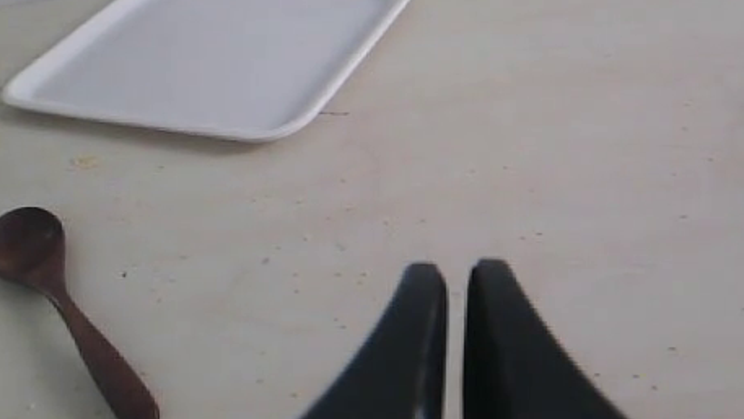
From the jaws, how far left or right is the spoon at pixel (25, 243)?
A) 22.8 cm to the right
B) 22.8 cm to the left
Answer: B)
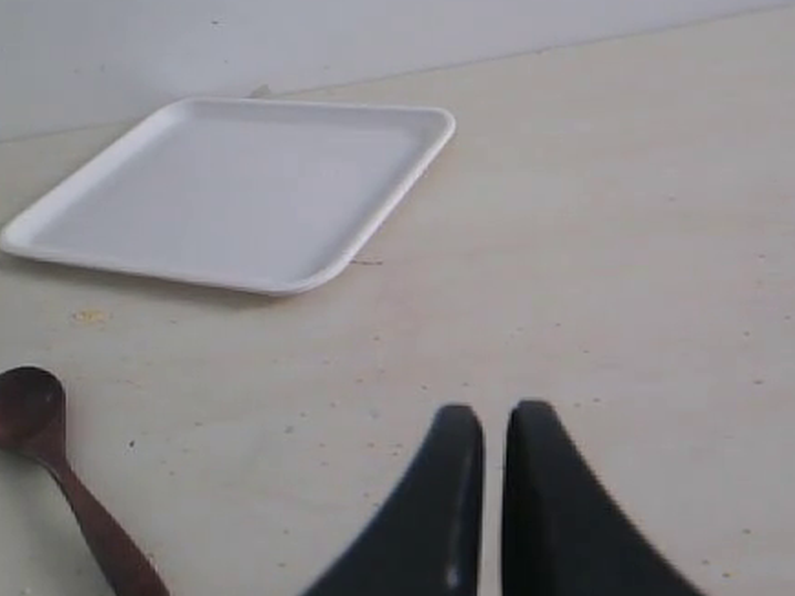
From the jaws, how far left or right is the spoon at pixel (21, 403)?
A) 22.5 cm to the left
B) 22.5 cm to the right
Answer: A)
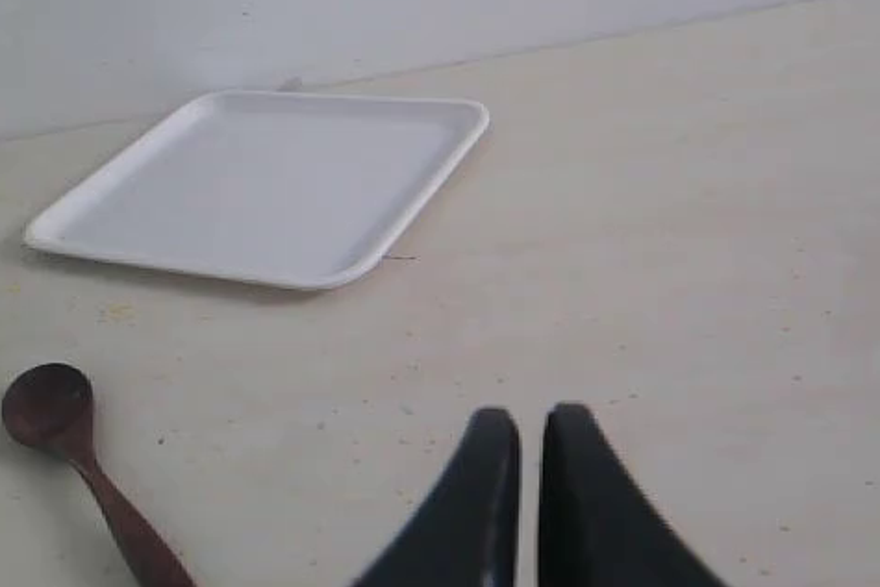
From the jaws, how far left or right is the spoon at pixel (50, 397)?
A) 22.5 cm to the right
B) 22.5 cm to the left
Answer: B)
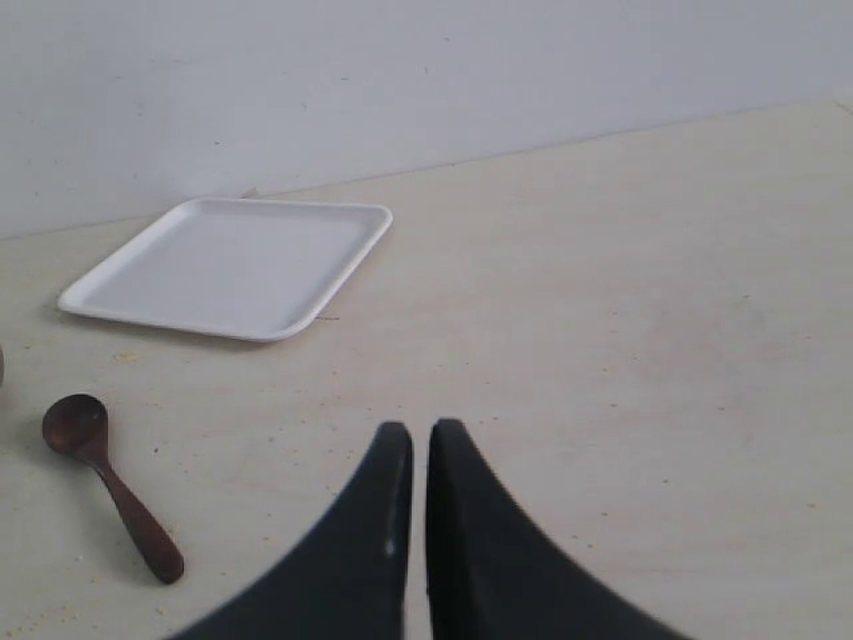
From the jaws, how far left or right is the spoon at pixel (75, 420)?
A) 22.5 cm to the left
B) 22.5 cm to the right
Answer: A)
